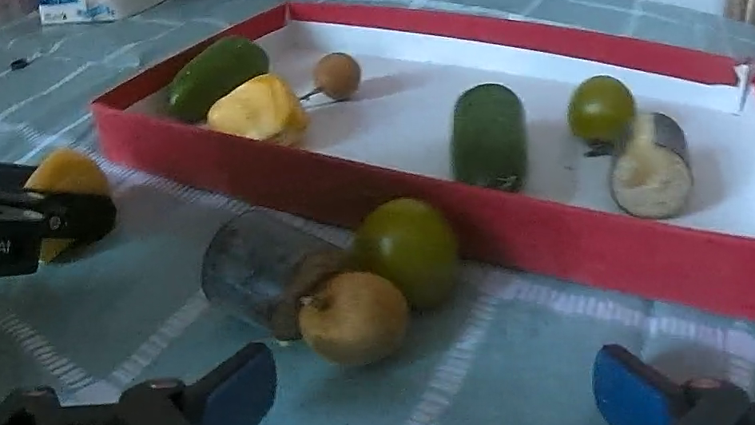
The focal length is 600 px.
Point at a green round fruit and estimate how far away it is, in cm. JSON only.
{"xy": [403, 243], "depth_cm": 18.5}
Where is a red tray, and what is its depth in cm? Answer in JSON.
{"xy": [722, 272], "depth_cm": 18.1}
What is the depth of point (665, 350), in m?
0.183
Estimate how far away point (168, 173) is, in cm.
26.1
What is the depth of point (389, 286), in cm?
17.5
